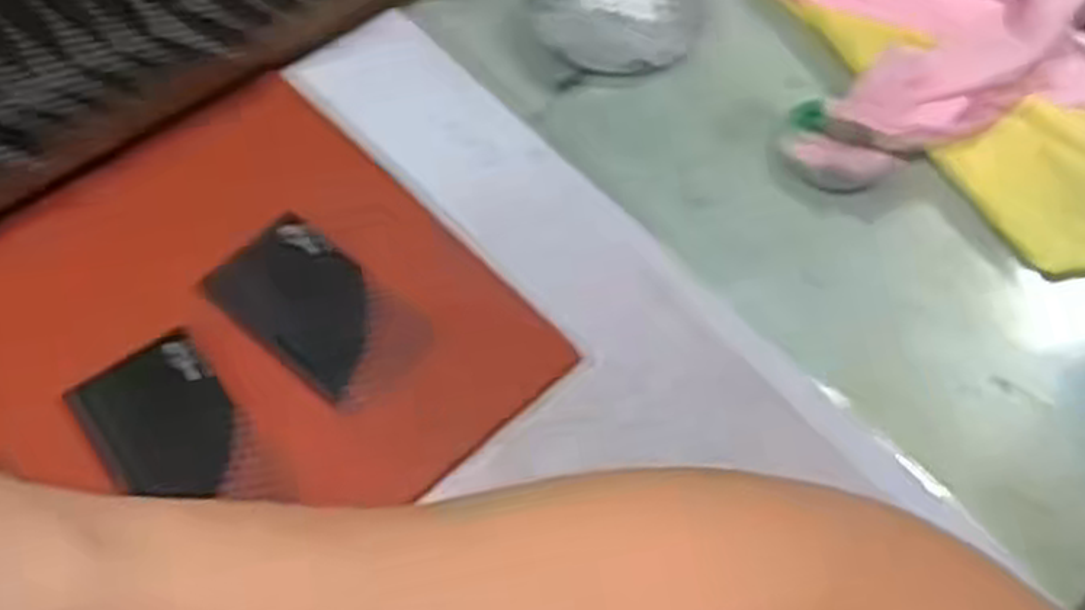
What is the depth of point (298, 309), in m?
0.445
